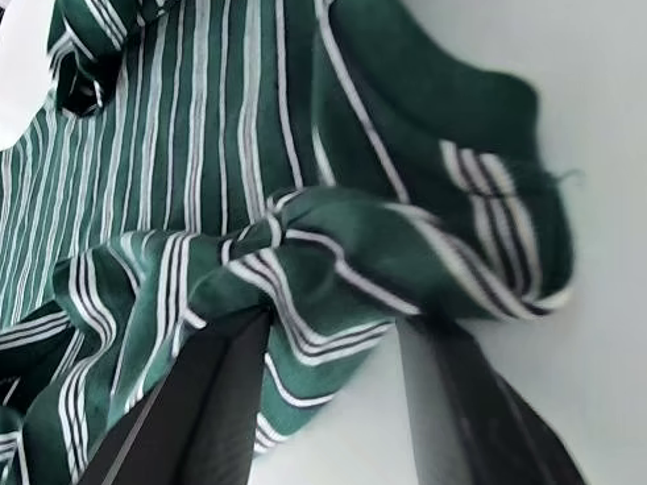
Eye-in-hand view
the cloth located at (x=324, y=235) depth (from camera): 9.3 cm
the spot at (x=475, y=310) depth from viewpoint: 8.2 cm
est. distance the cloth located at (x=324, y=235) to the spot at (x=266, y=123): 7.1 cm
